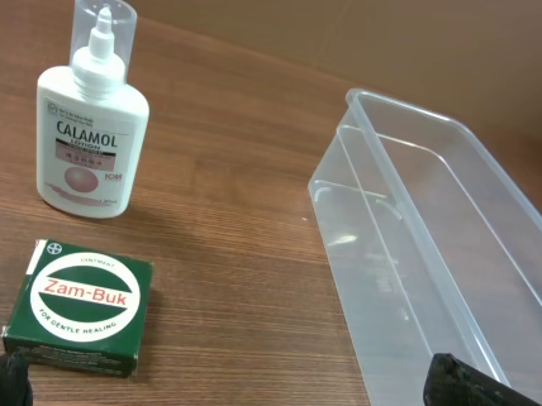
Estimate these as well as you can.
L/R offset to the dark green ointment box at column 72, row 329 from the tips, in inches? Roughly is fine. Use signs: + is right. -3
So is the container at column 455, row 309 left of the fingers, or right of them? right
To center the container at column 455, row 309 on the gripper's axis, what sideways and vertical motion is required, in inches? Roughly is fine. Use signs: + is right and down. 4, 2
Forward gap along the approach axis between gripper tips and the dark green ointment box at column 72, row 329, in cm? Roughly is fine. 9
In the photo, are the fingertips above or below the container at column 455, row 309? below
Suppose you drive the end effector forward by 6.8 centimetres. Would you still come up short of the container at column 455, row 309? yes
